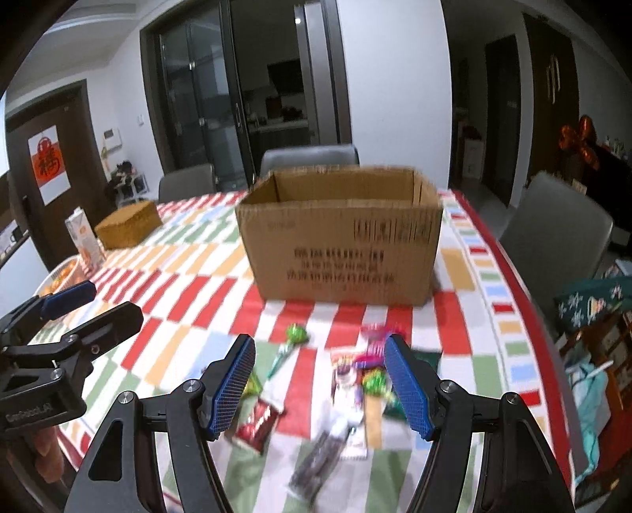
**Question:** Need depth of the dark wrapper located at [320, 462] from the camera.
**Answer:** It's about 166 mm away.

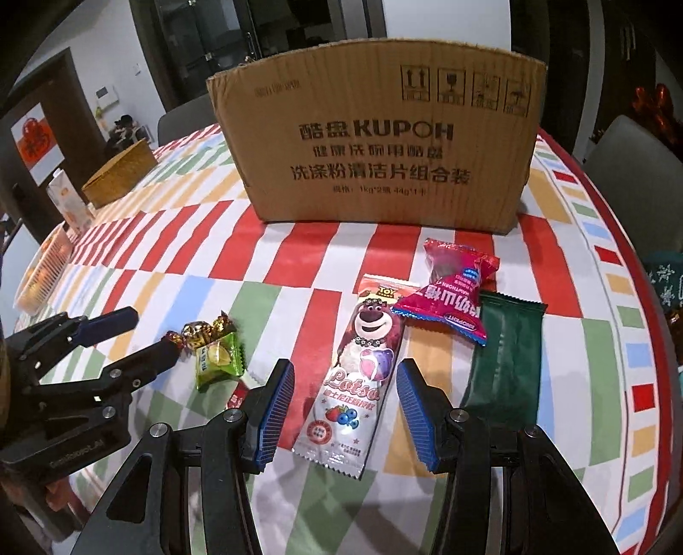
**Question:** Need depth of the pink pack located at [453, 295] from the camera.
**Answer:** It's about 138 mm away.

